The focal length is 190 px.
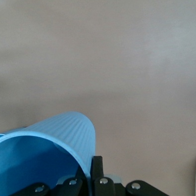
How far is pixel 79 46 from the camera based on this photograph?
561mm

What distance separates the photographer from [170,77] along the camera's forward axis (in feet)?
1.741

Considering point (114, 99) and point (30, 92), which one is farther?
point (30, 92)

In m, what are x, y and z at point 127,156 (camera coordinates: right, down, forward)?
(0.092, 0.181, 0.588)

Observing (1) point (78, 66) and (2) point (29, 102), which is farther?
(2) point (29, 102)

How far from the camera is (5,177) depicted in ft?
0.534

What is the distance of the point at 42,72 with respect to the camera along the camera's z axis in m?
0.592

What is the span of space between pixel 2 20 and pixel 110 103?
415mm

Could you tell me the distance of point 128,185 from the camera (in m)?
0.112

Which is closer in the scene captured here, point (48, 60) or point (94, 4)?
point (94, 4)

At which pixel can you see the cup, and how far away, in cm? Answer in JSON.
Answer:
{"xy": [39, 162], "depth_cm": 20.4}

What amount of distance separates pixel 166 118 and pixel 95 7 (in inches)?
14.80

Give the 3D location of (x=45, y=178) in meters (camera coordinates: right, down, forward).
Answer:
(-0.053, 0.083, 0.198)

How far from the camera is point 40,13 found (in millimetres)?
565

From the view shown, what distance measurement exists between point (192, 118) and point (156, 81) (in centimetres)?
14.5

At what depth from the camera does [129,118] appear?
1.865 ft

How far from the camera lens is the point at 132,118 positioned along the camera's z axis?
1.860 ft

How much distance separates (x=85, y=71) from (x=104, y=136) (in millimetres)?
206
